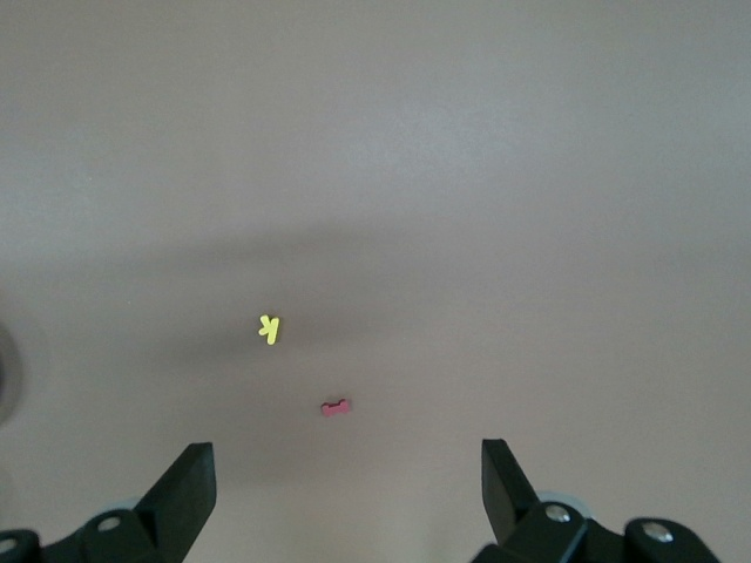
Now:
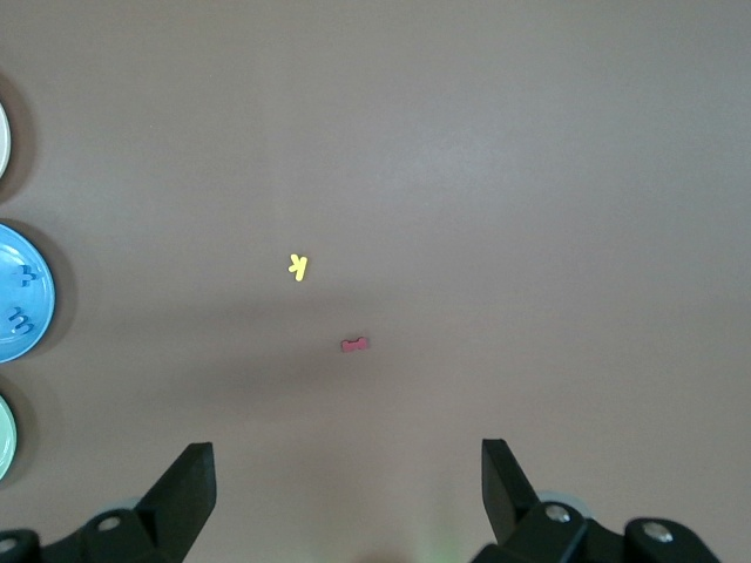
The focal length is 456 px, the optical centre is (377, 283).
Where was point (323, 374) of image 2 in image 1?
[303, 439]
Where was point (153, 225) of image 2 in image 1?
[101, 289]
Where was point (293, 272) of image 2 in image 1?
[264, 336]
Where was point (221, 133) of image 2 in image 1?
[171, 183]
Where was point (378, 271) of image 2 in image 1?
[358, 329]
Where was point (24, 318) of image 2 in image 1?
out of view
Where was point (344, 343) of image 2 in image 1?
[324, 406]
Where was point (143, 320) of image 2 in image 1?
[100, 392]
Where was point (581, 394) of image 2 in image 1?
[580, 445]
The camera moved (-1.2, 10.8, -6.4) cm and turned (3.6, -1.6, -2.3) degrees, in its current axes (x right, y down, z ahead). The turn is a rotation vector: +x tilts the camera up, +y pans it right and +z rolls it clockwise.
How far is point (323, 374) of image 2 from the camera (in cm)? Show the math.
Match in image 1: (303, 439)
Lens distortion: small
Without the rotation = (303, 439) rotated by (-3.6, 1.6, 2.3) degrees = (308, 468)
Parallax in y = 468 - 374 = 94 px
Pixels from centre = 468 - 283 = 185 px
Depth = (focal length · move down - pixels from centre · move ahead) / parallax = (456 · 10.8 - 185 · (-6.4)) / 94 = (4924.8 - (-1184)) / 94 = 6108.8 / 94 = 65.0 cm
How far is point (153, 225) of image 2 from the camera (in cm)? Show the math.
Match in image 1: (101, 289)
Lens distortion: small
Without the rotation = (101, 289) rotated by (-3.6, 1.6, 2.3) degrees = (117, 307)
Parallax in y = 307 - 225 = 82 px
Pixels from centre = 307 - 283 = 24 px
Depth = (focal length · move down - pixels from centre · move ahead) / parallax = (456 · 10.8 - 24 · (-6.4)) / 82 = (4924.8 - (-153.6)) / 82 = 5078.4 / 82 = 61.9 cm
